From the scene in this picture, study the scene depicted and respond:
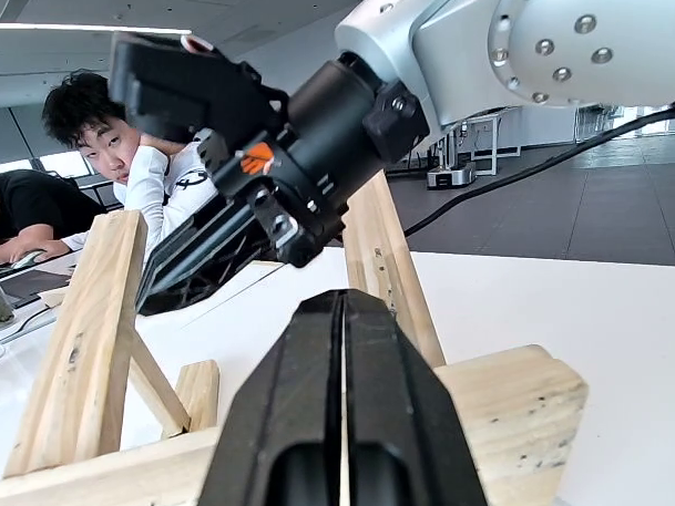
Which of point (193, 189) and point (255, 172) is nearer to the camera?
point (255, 172)

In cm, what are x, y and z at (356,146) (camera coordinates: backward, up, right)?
(-14.6, 4.5, 0.8)

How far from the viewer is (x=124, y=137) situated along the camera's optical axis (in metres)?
0.872

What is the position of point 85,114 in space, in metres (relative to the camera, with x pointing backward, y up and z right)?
(-0.832, 0.330, -0.602)

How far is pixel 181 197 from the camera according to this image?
0.897 meters

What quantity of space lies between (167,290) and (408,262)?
0.116m

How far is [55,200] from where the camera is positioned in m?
1.281

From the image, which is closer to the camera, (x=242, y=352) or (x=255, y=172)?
(x=255, y=172)

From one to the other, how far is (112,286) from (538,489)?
21.7 centimetres

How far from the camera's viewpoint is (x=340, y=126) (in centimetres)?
14.3

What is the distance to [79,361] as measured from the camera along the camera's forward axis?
150 mm

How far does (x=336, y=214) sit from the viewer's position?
156 mm

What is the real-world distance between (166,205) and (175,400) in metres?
0.742

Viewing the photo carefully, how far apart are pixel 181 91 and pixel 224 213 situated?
49mm

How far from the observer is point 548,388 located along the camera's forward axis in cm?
9.9

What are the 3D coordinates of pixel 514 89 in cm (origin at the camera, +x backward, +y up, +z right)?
(-13.8, 6.5, 7.0)

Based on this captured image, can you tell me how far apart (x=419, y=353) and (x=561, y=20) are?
4.86 inches

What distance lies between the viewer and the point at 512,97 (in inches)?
5.58

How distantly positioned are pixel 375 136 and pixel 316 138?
2.4 cm

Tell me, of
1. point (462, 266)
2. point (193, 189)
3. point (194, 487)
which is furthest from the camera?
point (193, 189)

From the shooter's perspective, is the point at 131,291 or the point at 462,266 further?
the point at 462,266

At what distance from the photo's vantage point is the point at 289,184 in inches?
5.58

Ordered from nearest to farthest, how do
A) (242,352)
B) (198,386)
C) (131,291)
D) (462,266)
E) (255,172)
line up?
(255,172), (131,291), (198,386), (242,352), (462,266)
